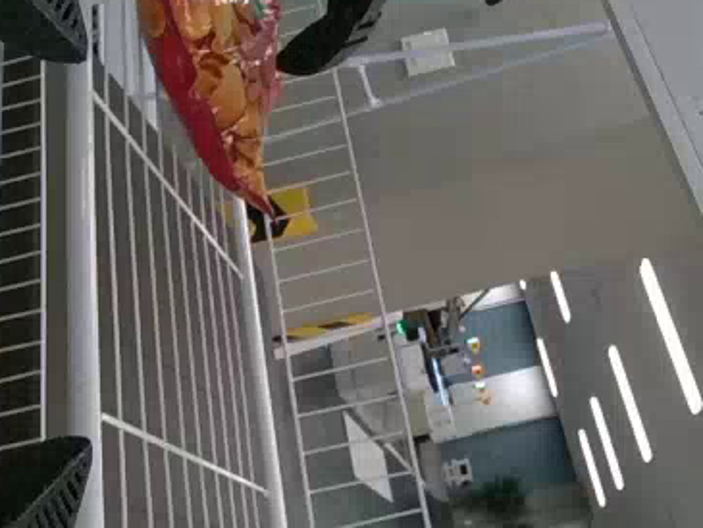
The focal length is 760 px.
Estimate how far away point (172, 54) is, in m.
0.443
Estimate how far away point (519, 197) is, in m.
1.939
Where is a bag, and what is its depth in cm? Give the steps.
Position in the image: (208, 58)
Opposite edges: (154, 67), (273, 64)
Apparent size = sqrt((273 - 154)^2 + (67 - 64)^2) = 119 px
Physical size: about 7.7 cm
Distance from the camera = focal length * physical size / apparent size = 760 * 7.7 / 119 = 49.2 cm
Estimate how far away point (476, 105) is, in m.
1.838
